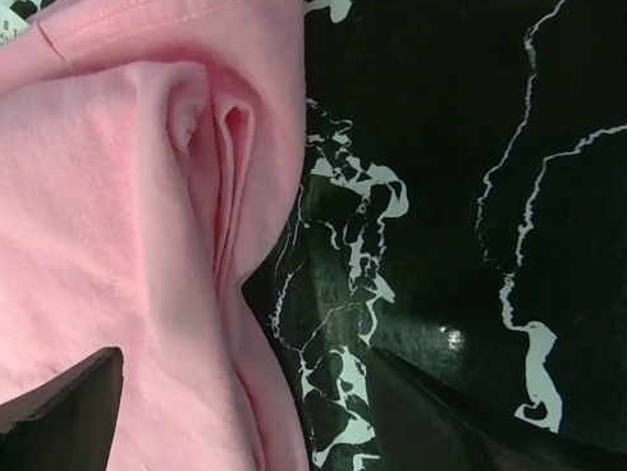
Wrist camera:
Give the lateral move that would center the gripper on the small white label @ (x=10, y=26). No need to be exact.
8 cm left.
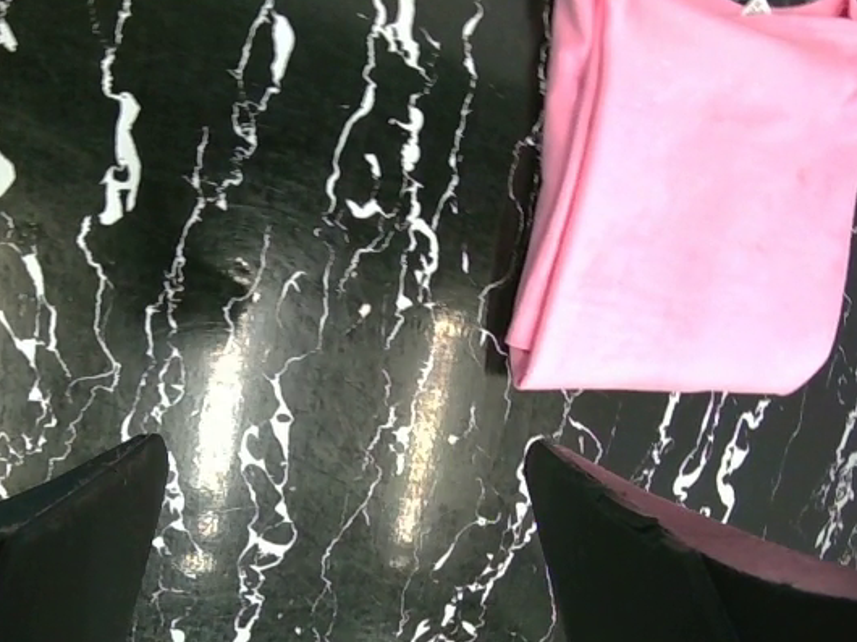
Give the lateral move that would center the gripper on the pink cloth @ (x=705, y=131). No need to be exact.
18 cm right.
